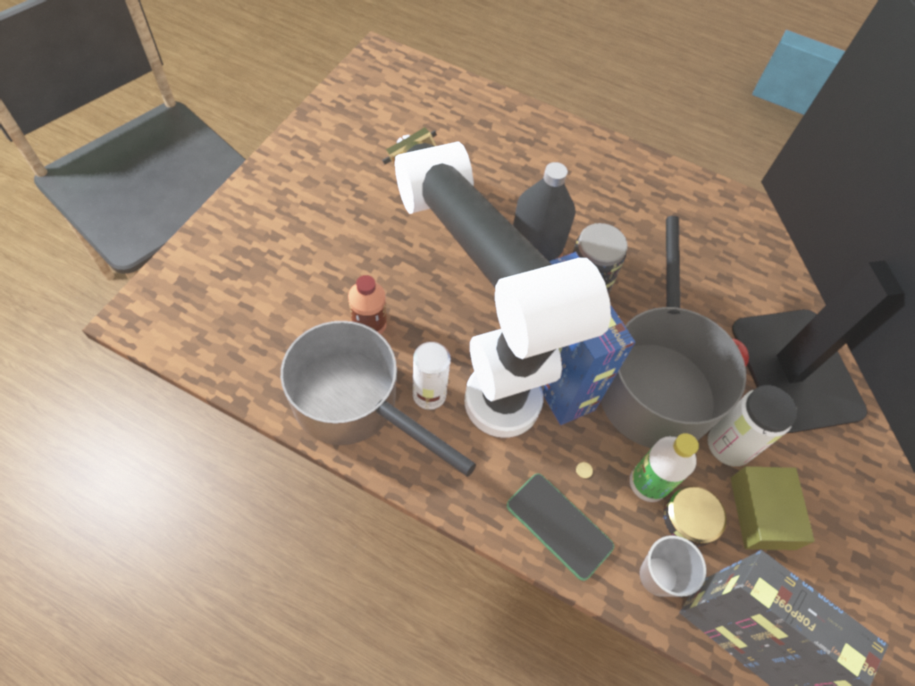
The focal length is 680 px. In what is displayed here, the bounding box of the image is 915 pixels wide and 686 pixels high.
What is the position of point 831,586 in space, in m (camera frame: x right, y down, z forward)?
(0.547, 0.356, 0.999)

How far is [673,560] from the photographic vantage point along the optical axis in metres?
0.985

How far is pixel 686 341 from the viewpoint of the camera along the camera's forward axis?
1.141 m

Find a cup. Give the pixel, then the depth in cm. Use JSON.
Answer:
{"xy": [673, 568], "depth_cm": 99.3}

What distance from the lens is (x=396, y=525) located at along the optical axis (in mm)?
1813

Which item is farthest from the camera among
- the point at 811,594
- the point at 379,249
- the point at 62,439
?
the point at 62,439

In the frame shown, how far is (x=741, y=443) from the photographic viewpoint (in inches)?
39.78

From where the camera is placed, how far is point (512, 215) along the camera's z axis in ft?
4.279

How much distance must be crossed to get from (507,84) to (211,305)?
74.81 inches

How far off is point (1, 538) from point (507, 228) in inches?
63.98

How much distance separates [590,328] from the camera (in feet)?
2.513

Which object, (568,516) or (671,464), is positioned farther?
(568,516)

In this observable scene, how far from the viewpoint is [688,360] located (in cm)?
116.7

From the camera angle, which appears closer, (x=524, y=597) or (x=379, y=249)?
(x=379, y=249)

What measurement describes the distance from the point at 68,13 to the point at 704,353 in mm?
1540

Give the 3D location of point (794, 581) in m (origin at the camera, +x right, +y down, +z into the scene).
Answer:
(0.393, 0.277, 0.795)

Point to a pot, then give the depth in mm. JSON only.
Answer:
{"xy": [674, 368], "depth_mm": 1157}

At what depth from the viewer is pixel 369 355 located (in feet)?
3.692

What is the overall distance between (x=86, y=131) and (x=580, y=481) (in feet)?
7.398
